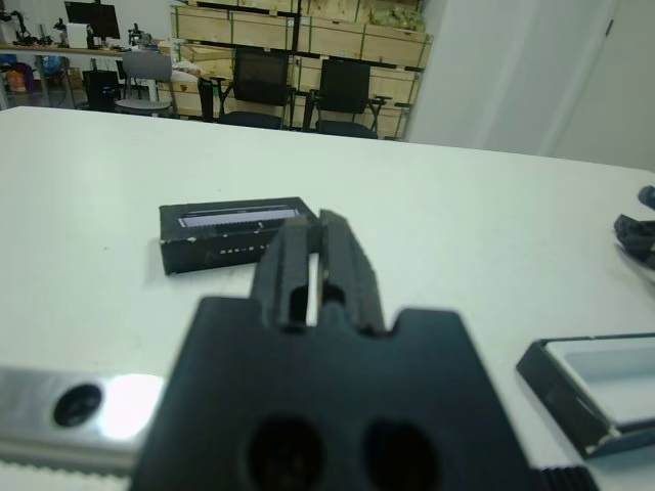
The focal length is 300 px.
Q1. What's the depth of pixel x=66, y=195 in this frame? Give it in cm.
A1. 26.9

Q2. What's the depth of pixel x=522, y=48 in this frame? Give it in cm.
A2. 202.1

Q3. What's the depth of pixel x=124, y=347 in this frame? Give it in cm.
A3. 14.5

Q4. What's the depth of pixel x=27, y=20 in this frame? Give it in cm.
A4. 255.6

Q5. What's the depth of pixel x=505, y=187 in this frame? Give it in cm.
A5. 44.1

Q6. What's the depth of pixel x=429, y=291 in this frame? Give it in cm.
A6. 21.0

